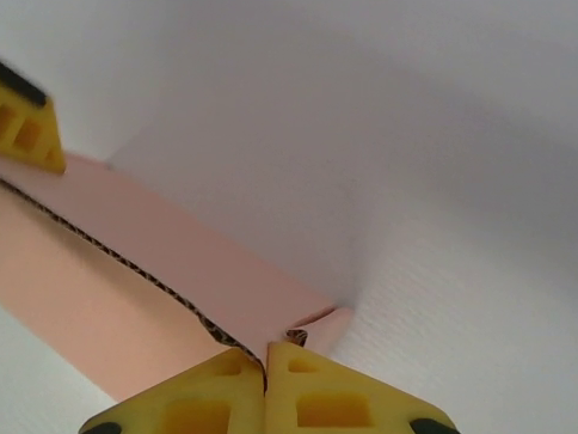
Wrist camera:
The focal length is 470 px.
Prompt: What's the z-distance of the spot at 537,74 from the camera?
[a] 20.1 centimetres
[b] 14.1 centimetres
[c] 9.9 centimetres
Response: a

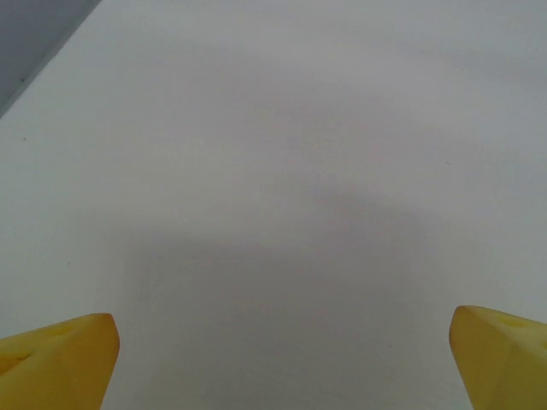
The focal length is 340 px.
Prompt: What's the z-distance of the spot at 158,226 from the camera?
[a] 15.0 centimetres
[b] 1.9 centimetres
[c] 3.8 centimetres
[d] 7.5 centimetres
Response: a

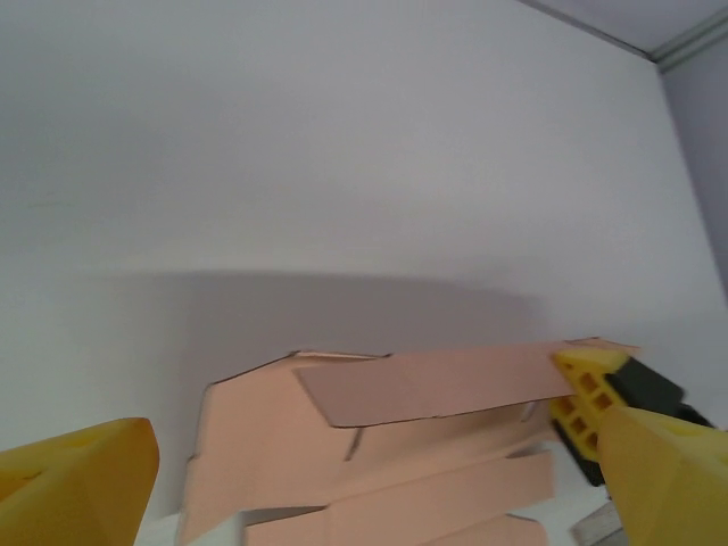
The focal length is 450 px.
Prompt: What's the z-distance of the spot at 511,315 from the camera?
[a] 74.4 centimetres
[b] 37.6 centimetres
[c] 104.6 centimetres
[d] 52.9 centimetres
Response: b

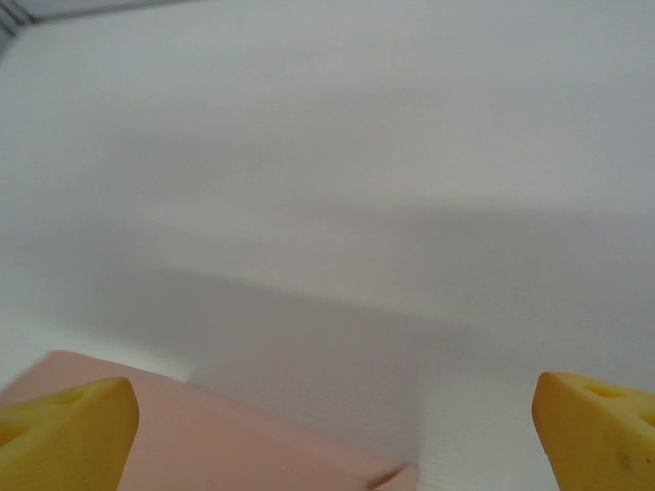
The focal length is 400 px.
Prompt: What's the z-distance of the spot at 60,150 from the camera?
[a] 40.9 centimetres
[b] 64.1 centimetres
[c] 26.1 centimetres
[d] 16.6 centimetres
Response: a

